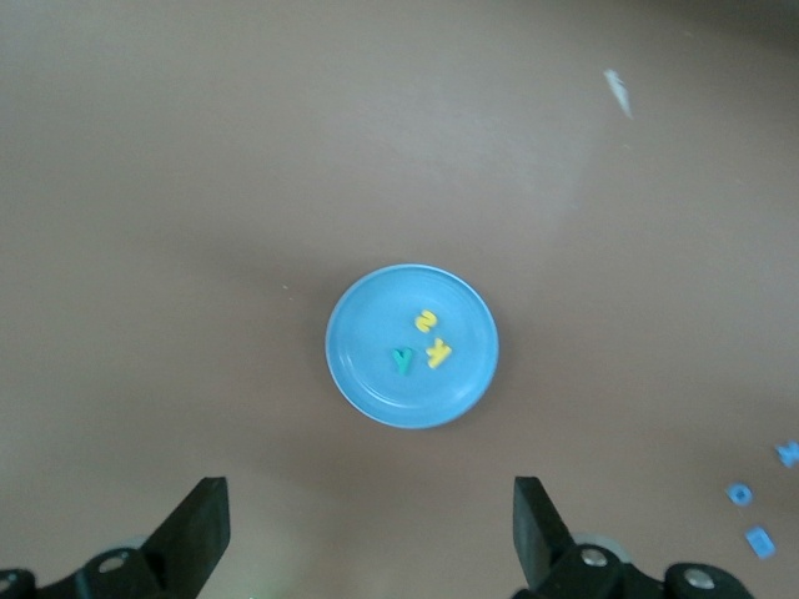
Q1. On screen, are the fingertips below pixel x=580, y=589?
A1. no

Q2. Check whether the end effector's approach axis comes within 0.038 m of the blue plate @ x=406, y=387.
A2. no

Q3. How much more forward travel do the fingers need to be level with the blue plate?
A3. 0.419 m

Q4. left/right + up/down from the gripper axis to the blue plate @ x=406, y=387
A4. 0.013 m right, then 0.075 m down

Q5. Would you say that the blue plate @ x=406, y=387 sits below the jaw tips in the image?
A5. no

